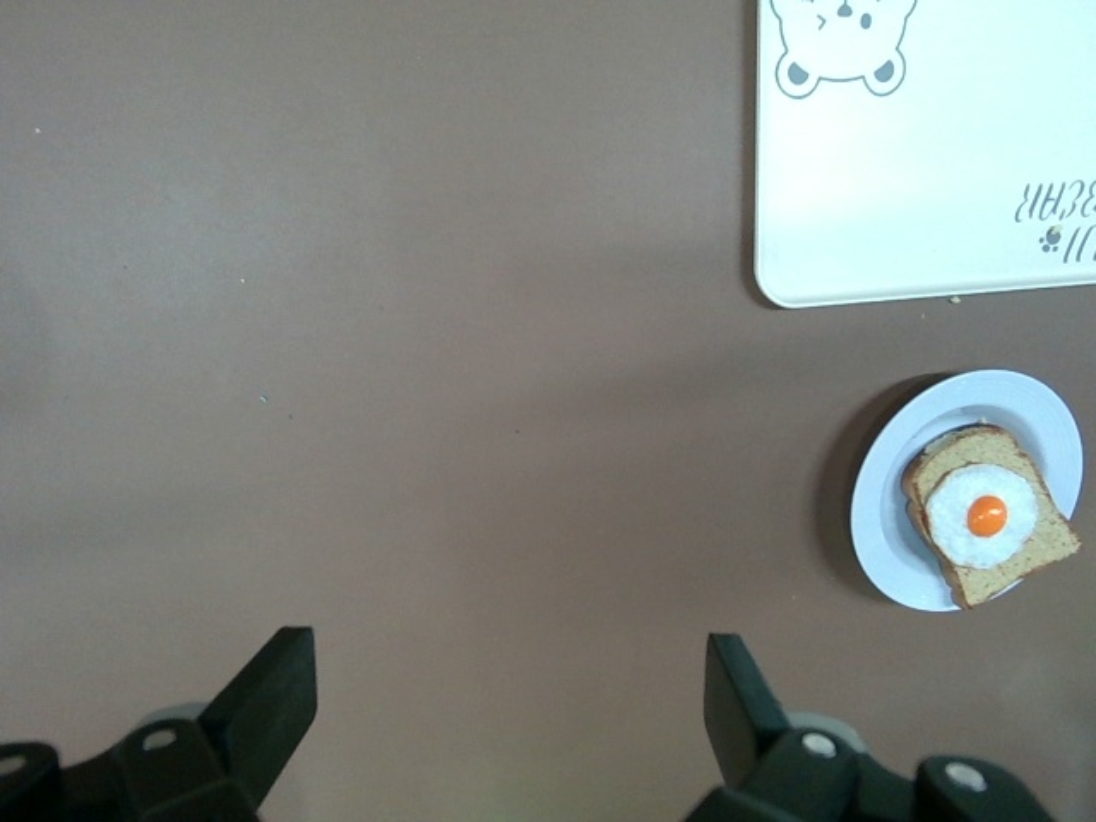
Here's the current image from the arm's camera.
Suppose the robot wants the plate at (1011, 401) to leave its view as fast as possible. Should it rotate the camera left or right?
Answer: left
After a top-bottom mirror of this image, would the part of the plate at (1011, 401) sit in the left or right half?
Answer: right
